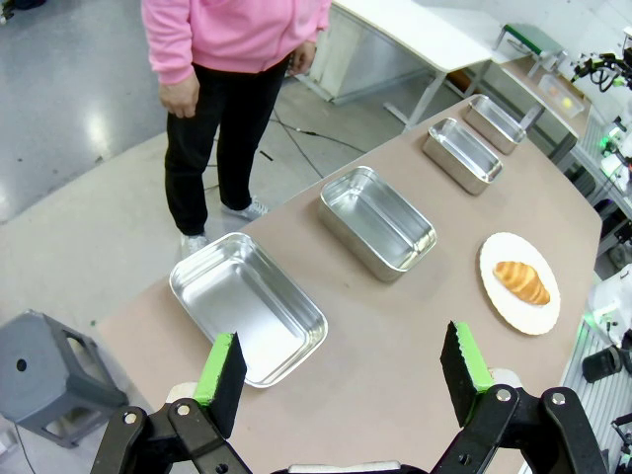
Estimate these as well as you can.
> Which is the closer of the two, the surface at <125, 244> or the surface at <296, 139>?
surface at <125, 244>
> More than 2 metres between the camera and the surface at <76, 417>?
Nope.
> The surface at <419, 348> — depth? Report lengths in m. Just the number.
0.51
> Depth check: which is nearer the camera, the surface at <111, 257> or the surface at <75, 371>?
surface at <75, 371>
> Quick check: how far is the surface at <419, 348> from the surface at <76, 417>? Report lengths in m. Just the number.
1.19
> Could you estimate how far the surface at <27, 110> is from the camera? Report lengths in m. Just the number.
1.57
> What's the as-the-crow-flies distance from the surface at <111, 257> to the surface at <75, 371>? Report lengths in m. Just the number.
0.69
